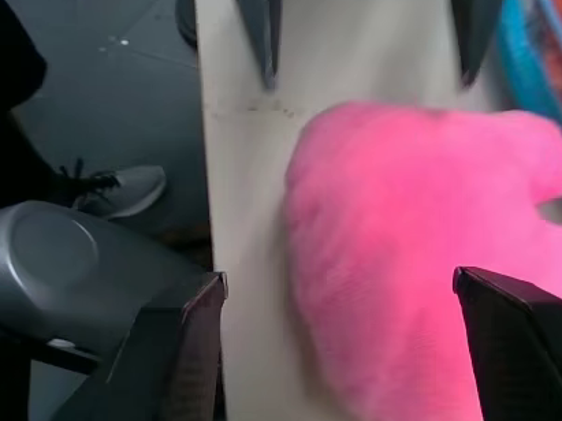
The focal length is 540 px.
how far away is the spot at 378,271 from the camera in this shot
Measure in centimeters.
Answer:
14.1
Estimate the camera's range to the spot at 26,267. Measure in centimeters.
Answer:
32.7
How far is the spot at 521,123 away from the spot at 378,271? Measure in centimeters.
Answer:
7.0
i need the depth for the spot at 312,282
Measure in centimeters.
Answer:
15.1
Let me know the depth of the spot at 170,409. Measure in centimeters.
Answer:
6.4
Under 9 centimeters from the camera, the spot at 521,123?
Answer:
nope
